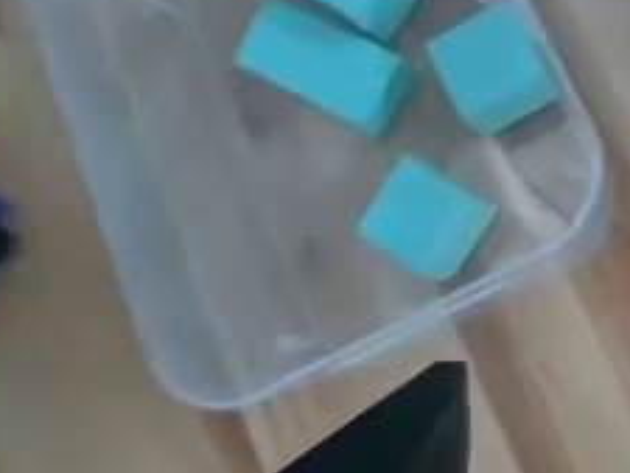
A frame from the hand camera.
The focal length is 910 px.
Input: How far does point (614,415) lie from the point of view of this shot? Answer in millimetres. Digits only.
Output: 288
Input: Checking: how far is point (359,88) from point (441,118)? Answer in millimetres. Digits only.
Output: 31
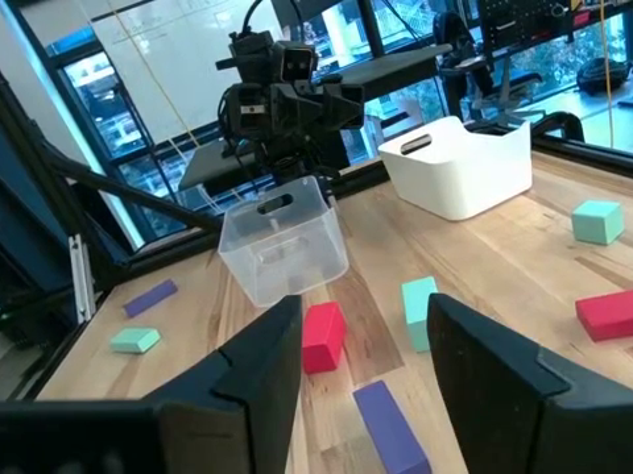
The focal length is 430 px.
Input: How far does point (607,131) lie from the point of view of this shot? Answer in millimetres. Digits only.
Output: 2698
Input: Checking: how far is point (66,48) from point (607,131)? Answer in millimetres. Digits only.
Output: 3526
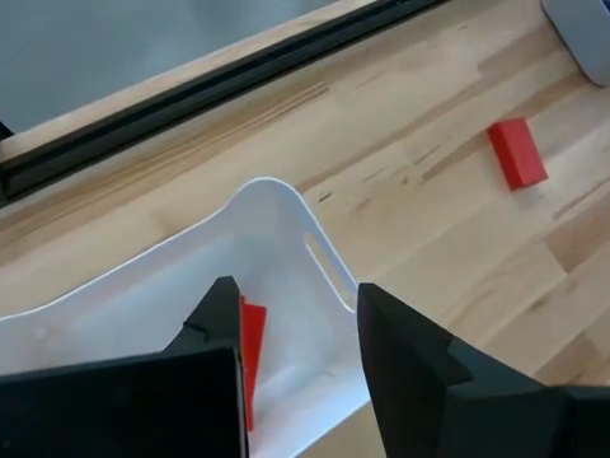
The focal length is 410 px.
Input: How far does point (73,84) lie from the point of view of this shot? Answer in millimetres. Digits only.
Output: 1060
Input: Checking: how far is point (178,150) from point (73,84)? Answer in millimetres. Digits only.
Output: 962
